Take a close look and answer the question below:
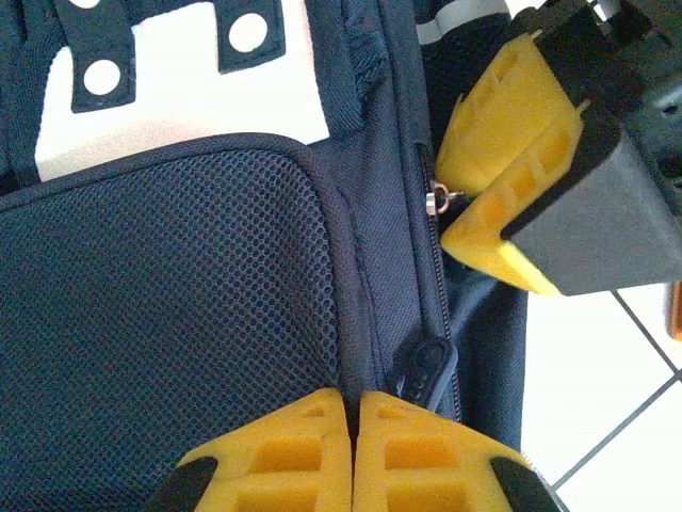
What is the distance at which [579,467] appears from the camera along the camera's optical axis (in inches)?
9.11

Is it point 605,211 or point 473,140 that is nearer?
point 605,211

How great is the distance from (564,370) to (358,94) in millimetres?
187

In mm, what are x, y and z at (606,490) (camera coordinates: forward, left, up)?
(231, -149, -128)

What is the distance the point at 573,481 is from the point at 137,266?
0.248 metres

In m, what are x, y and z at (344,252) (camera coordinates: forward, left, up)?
(0.105, -0.001, 0.002)

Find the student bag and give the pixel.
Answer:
(384, 160)

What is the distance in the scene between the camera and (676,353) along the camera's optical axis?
0.789ft

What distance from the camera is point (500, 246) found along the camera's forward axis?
0.387 ft

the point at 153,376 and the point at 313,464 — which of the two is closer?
the point at 313,464

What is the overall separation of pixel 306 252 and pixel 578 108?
7.7 centimetres

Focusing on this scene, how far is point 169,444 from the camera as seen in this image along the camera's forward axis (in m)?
0.117

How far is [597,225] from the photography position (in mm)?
107

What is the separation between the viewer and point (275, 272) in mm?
116

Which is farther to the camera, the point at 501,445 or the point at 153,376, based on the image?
the point at 153,376

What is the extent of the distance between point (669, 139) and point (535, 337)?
0.159 metres

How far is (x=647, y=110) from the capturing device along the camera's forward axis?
0.299 ft

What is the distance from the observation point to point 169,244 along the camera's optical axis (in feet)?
0.408
